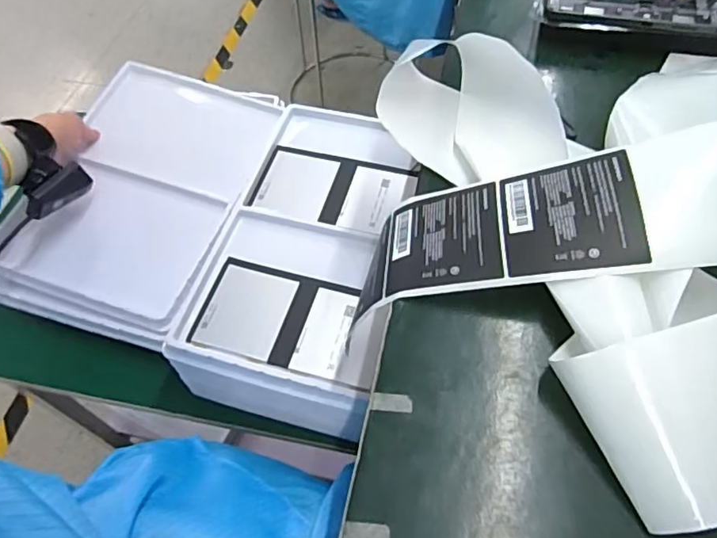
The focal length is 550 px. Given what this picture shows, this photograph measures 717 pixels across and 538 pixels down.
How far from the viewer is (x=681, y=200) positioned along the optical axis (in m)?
0.324

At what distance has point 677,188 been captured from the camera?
32.7 cm

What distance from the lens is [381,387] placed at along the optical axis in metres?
0.327

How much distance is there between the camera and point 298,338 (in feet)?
1.608

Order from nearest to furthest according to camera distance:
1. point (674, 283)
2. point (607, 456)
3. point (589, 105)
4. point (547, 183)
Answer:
1. point (607, 456)
2. point (674, 283)
3. point (547, 183)
4. point (589, 105)

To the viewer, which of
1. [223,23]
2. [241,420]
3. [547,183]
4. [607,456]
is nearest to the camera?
[607,456]

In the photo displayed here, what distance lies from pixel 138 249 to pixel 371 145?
0.282 metres

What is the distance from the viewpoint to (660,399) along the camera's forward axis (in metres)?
0.274

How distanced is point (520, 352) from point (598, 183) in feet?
0.374

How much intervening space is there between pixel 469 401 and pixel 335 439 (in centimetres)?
25.4

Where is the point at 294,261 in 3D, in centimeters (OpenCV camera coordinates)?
(-6.2, -0.7, 53.1)

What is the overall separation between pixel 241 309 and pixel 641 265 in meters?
0.333

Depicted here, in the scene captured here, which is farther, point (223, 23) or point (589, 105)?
point (223, 23)

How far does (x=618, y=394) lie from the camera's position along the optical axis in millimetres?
281

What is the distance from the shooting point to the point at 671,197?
326 millimetres

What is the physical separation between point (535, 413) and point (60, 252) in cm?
52.6

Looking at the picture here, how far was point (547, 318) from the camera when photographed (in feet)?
1.103

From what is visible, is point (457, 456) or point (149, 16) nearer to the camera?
point (457, 456)

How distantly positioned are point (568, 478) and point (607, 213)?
0.495ft

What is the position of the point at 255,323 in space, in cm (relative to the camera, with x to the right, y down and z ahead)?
(-9.3, 4.9, 50.1)

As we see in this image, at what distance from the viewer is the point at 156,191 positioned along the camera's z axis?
64.6 cm

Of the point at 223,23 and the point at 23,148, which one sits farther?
the point at 223,23

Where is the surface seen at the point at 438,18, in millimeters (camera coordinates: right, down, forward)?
(156, -489, 1066)
